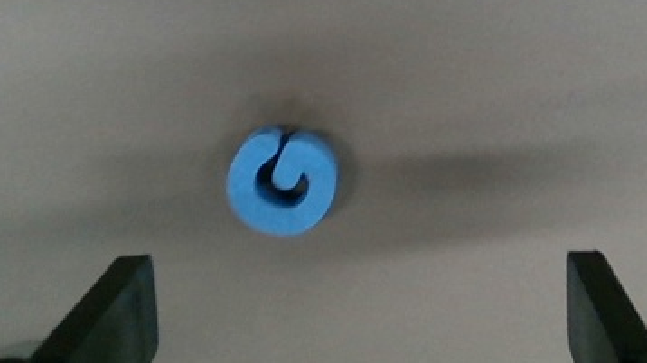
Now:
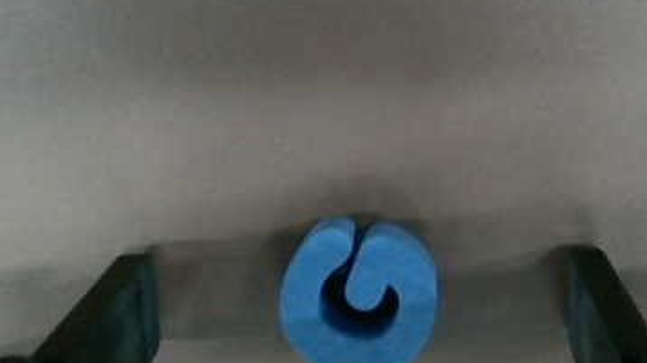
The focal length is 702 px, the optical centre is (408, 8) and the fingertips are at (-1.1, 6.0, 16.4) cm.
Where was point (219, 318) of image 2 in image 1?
[181, 192]
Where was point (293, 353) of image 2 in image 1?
[234, 215]
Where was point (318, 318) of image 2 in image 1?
[253, 193]
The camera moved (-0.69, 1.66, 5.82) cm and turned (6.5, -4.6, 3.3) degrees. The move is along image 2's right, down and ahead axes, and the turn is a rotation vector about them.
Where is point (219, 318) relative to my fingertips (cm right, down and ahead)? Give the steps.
In image 1: (181, 192)
Lens distortion: small
Without the rotation = (181, 192) rotated by (-6.5, 4.6, -3.3) degrees = (248, 286)
Parallax in y = 286 - 318 = -32 px
Pixels from centre = 286 - 8 = 278 px
Depth = (focal length × move down - pixels from centre × move ahead) / parallax = (702 × 1.66 - 278 × 5.82) / (-32) = (1165.32 - 1617.96) / (-32) = -452.64 / (-32) = 14.1 cm
Right of the camera = (x - centre x) × depth / focal length = (219 - 408) × 14.1 / 702 = -3.8 cm
Down from the camera = (y - centre y) × depth / focal length = (318 - 8) × 14.1 / 702 = 6.2 cm
From the fingertips = (right, down, depth) - fingertips = (-3.8, 6.2, 14.1) - (-1.1, 6.0, 16.4) = (-2.7, 0.2, -2.3) cm
Between the fingers? maybe
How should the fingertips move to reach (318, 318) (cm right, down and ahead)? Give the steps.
In image 1: (253, 193)
Lens distortion: small
Without the rotation = (253, 193) rotated by (-6.5, 4.6, -3.3) degrees = (320, 285)
Parallax in y = 285 - 318 = -33 px
Pixels from centre = 285 - 8 = 277 px
Depth = (focal length × move down - pixels from centre × move ahead) / parallax = (702 × 1.66 - 277 × 5.82) / (-33) = (1165.32 - 1612.14) / (-33) = -446.82 / (-33) = 13.5 cm
Right of the camera = (x - centre x) × depth / focal length = (318 - 408) × 13.5 / 702 = -1.7 cm
Down from the camera = (y - centre y) × depth / focal length = (318 - 8) × 13.5 / 702 = 6.0 cm
From the fingertips = (right, down, depth) - fingertips = (-1.7, 6.0, 13.5) - (-1.1, 6.0, 16.4) = (-0.6, 0.0, -2.9) cm
Between the fingers? maybe
